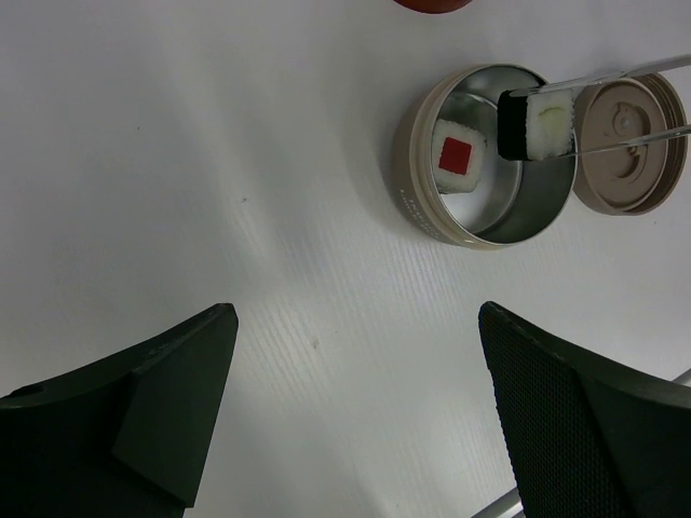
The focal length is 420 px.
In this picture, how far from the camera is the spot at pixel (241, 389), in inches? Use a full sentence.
The depth of the spot at pixel (241, 389) is 10.5 inches.
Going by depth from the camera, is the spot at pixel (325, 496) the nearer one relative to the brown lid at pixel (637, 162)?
Yes
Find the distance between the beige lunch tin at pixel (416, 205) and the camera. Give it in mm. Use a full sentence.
The camera sees the beige lunch tin at pixel (416, 205) at a depth of 265 millimeters.
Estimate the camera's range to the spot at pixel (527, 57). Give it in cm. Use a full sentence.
From the viewpoint of this photo, the spot at pixel (527, 57) is 31.3 centimeters away.
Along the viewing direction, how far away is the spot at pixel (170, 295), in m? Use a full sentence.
From where the picture was taken, the spot at pixel (170, 295) is about 0.249 meters away.
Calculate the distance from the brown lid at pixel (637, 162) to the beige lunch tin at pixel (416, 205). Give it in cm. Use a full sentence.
Measured in 3D, the distance from the brown lid at pixel (637, 162) to the beige lunch tin at pixel (416, 205) is 22.1 centimeters.
